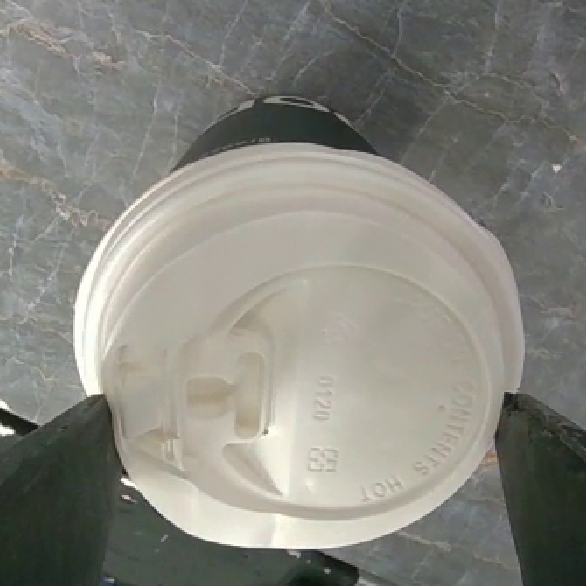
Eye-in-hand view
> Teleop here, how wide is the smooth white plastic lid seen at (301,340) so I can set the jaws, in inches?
3.4 in or so.
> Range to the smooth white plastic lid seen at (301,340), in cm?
Close to 13.7 cm.
